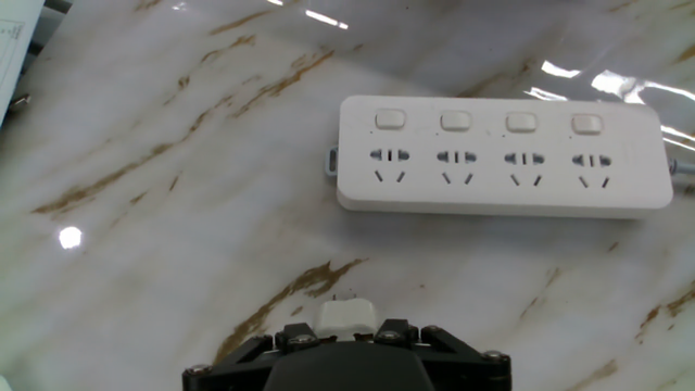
Query: Looking at this photo, what's the depth of the socket @ (500,154) (millimetres)? Just the number.
Result: 308
Query: Distance from the socket @ (500,154) to the worktop @ (163,217) (millimetres)? Just the number.
Result: 221
Query: What's the camera depth reading for point (214,332) (millimetres)? Just the number.
Result: 302
